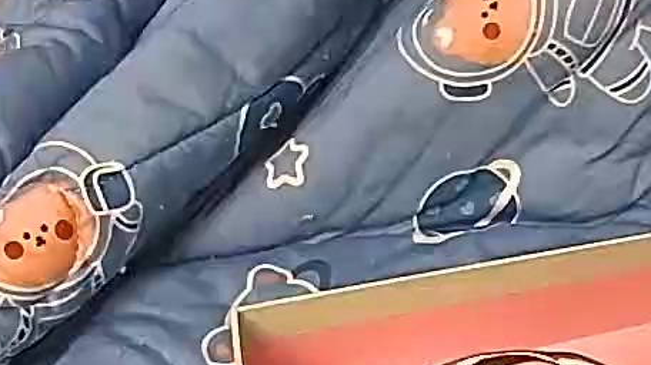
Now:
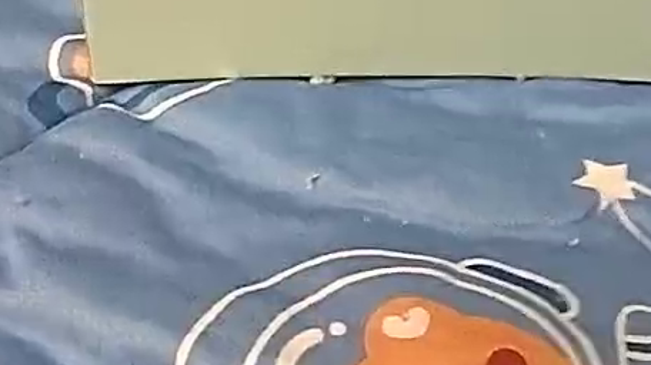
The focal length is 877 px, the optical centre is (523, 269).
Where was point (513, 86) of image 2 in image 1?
out of view
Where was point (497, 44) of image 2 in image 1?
out of view
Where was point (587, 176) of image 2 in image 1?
out of view
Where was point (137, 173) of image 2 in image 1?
out of view
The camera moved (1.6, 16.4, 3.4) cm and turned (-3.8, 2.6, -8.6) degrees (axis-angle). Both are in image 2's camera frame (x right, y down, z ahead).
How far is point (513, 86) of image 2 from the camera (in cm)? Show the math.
Match in image 1: out of view, so can't triangulate
Estimated depth: about 20.0 cm
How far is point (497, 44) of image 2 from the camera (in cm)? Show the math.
Match in image 1: out of view, so can't triangulate
Estimated depth: about 19.4 cm
